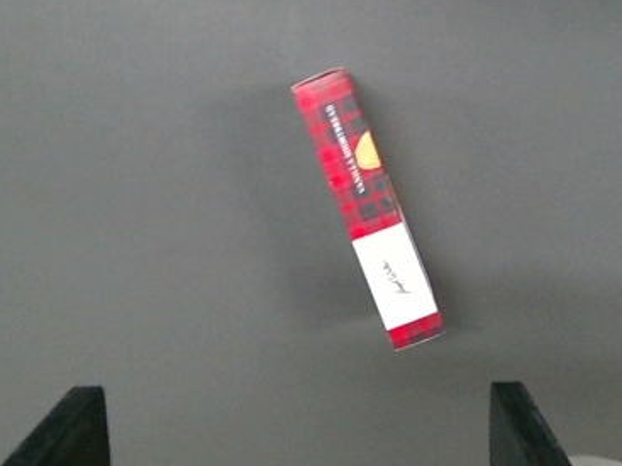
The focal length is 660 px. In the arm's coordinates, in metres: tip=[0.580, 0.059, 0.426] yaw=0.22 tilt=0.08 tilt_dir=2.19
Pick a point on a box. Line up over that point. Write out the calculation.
Box: at (366, 205)
Going straight down, the gripper lands at: (338, 208)
Error right in the picture ≈ 0.021 m
Error up in the picture ≈ 0.001 m
Picture right, in the arm's axes = (cos(yaw), sin(yaw)) = (cos(0.22), sin(0.22)) = (0.976, 0.218)
Picture up, in the arm's axes = (-sin(yaw), cos(yaw)) = (-0.218, 0.976)
Move = error right × picture right + error up × picture up = 0.021 × (0.976, 0.218) + 0.001 × (-0.218, 0.976) = (0.020, 0.006) m
New position = tip + move = (0.580, 0.059) + (0.020, 0.006) = (0.600, 0.065) m
Distance to move = √(0.020² + 0.006²) = 0.021 m
Lined up already (within 0.02 m)? 0.021 ≥ 0.02, so no
